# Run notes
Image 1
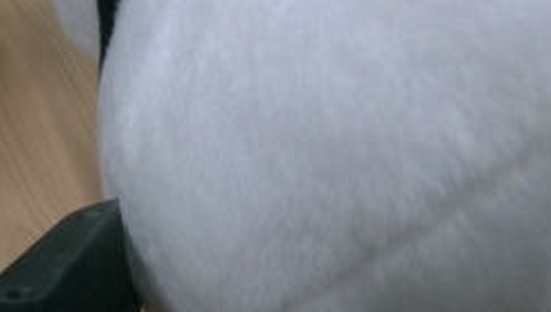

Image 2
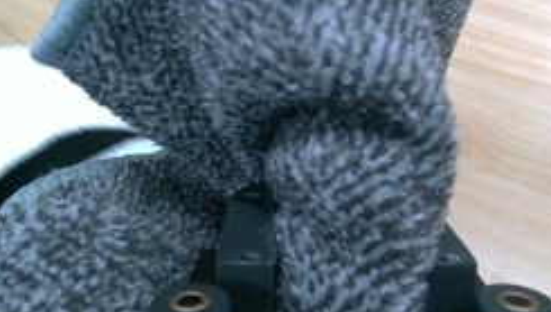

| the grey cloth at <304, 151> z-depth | 7 cm |
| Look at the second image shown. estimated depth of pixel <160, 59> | 8 cm |
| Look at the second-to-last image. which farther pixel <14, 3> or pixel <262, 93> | pixel <14, 3> |
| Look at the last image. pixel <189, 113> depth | 9 cm |
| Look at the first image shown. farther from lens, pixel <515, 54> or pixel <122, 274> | pixel <122, 274> |
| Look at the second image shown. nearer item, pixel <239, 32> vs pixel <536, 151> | pixel <239, 32> |
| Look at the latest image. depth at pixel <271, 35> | 7 cm |
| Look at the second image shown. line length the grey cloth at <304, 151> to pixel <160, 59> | 3 cm |
